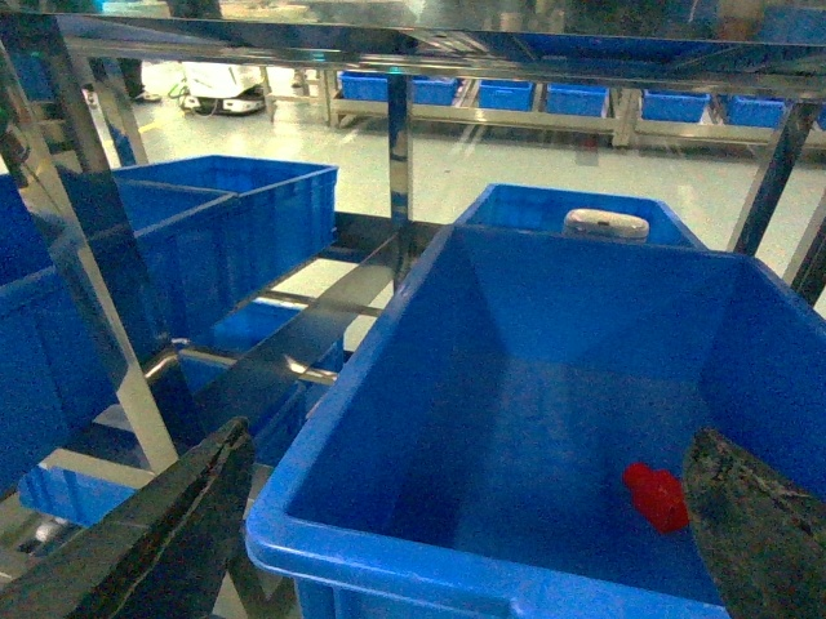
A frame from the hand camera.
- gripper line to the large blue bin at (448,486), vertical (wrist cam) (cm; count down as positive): 30.3
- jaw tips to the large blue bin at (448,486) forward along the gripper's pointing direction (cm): 25.8
